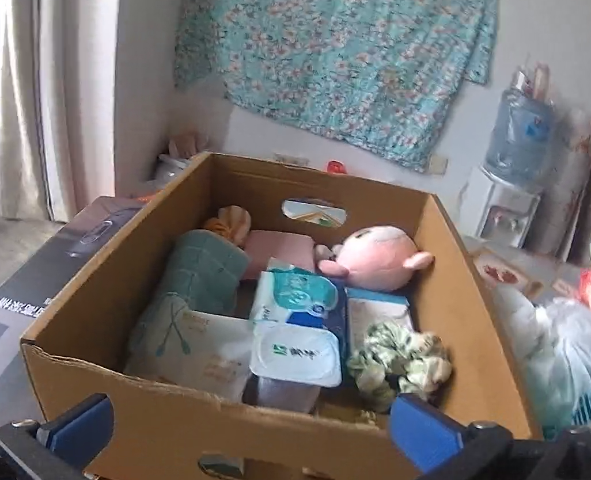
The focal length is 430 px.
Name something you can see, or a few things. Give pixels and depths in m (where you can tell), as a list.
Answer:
- water dispenser [514,175]
- brown cardboard box [191,434]: 0.198 m
- hanging floral cloth [341,31]: 1.703 m
- pink plush doll [375,256]: 0.452 m
- green scrunchie [398,365]: 0.325 m
- rolled green towel [191,285]: 0.356 m

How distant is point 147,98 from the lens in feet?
5.303

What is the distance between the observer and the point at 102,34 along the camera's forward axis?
1.259 metres

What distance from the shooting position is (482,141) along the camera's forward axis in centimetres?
182.0

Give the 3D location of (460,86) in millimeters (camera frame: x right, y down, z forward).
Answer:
(739, -697, 1743)

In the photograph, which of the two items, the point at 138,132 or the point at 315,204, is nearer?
the point at 315,204

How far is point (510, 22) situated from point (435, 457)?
202.6 cm

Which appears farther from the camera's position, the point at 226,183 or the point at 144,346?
the point at 226,183

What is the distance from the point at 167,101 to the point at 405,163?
3.608 feet

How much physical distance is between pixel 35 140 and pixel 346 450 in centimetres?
156.8

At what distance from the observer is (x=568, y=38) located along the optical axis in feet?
5.001

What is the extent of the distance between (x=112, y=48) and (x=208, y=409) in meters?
1.444

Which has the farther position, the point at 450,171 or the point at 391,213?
the point at 450,171

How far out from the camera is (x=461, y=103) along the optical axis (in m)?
1.771

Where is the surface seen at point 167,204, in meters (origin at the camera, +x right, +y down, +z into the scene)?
(-0.116, -0.034, 0.382)

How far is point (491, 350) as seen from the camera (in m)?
0.265

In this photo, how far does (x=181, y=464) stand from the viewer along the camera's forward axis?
0.214 meters

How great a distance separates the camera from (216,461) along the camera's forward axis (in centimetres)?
23.0
